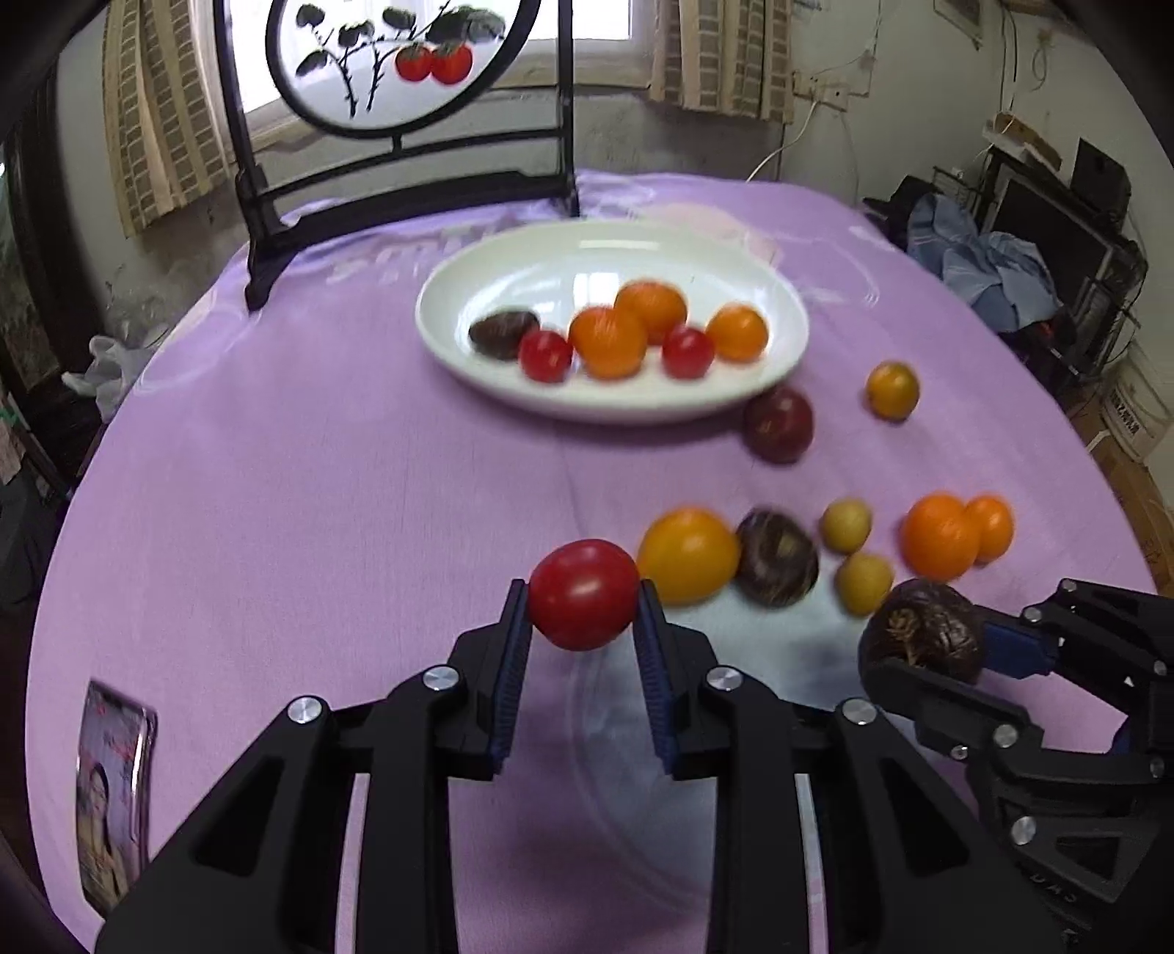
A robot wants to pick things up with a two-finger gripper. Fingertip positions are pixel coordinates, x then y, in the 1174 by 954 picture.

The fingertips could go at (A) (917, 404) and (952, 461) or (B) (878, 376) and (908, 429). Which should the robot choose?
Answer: B

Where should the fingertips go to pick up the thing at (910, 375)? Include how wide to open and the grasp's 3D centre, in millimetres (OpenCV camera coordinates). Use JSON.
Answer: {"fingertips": [[834, 379], [934, 422]], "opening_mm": 83, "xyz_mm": [203, -54, 244]}

